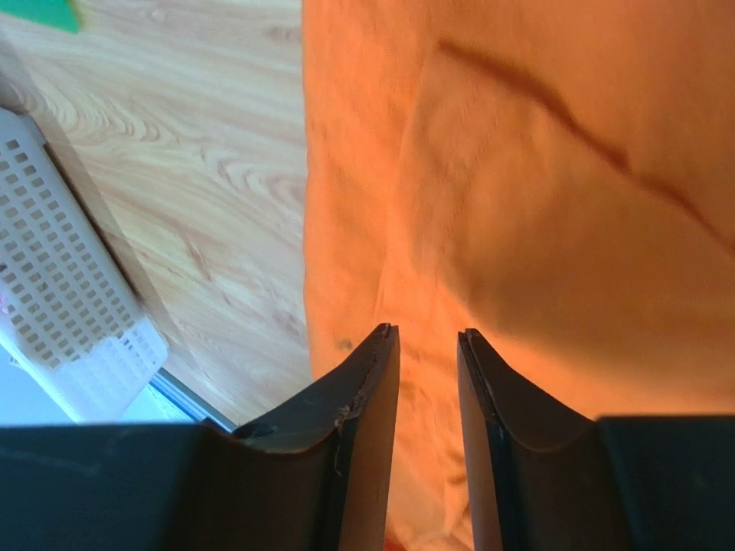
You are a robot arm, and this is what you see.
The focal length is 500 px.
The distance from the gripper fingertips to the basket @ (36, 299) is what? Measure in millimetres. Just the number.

397

